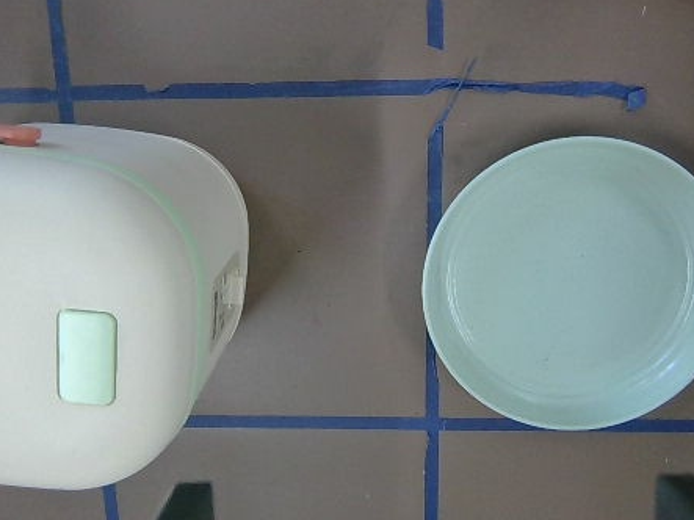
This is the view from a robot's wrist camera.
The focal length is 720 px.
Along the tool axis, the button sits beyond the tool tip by 16.0 centimetres.
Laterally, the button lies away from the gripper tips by 14.1 centimetres left.
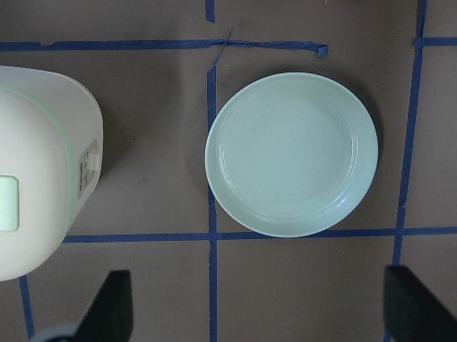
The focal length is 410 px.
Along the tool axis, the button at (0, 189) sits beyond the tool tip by 14.9 centimetres.
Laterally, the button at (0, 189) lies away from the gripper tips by 17.9 centimetres left.
